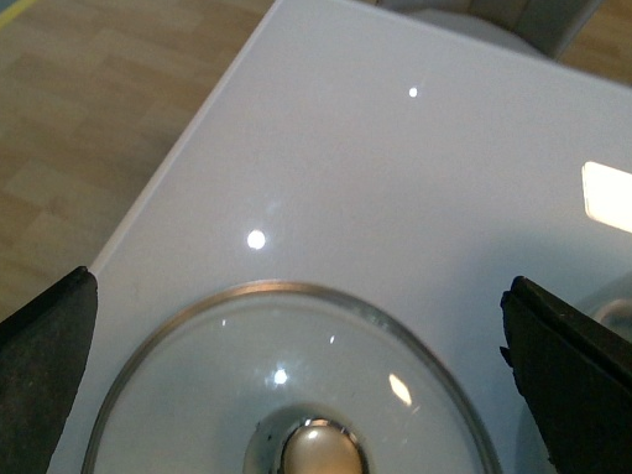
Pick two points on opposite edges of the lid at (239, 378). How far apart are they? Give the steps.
Actual size ≈ 21.3 cm
Edge pixels: (118, 378), (450, 378)
Size in the image = 450 - 118 = 332 px
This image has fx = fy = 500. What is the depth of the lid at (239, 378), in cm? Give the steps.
Depth = focal length · actual size / size in the image = 500 · 21.3 / 332 = 32.1 cm
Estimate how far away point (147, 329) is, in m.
0.330
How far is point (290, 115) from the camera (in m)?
0.484
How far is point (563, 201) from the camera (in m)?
0.457
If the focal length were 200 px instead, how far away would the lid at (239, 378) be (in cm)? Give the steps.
Depth = focal length · actual size / size in the image = 200 · 21.3 / 332 = 12.8 cm
